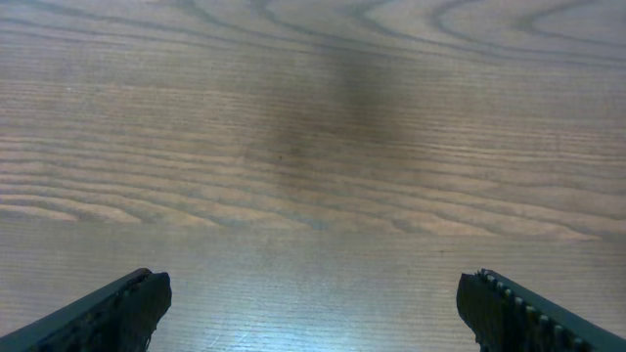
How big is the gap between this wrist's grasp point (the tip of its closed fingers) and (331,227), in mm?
212

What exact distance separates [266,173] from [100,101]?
7.52 inches

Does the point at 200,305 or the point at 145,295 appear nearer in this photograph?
the point at 145,295

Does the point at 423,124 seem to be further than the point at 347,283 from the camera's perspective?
Yes

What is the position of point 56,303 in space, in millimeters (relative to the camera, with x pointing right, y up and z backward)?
(-233, -114, -282)

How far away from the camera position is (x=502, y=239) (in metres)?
0.310

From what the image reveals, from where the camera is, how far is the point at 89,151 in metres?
0.314

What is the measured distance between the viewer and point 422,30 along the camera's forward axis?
1.183ft

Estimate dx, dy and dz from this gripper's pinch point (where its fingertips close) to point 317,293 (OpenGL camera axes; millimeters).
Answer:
(3, -74, -197)

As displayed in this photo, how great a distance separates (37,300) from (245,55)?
305 millimetres

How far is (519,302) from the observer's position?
2.81 inches

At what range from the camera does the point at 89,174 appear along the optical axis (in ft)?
1.014

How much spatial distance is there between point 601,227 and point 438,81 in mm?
219

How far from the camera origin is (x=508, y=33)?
0.364 metres

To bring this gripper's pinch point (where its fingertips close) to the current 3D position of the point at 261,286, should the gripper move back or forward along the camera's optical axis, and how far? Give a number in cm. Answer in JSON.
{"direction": "forward", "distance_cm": 19.6}

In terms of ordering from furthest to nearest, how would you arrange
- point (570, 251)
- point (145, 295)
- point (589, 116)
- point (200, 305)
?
point (589, 116) > point (570, 251) > point (200, 305) > point (145, 295)

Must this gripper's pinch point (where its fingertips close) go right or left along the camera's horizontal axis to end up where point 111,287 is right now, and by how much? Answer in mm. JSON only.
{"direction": "left", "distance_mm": 47}

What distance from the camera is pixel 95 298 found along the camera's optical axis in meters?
0.070

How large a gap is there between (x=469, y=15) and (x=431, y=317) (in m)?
0.336

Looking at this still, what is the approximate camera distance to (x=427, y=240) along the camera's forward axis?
307mm

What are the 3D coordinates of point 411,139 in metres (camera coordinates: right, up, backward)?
(0.099, 0.039, -0.330)

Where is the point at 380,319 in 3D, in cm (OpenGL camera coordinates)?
(6.0, -13.0, -28.9)

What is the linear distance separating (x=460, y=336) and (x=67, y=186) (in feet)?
1.308

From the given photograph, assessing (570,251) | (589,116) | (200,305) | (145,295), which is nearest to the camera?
(145,295)

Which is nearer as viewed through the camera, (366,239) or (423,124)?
(366,239)

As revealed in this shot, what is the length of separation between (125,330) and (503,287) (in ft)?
0.298

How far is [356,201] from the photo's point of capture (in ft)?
1.025
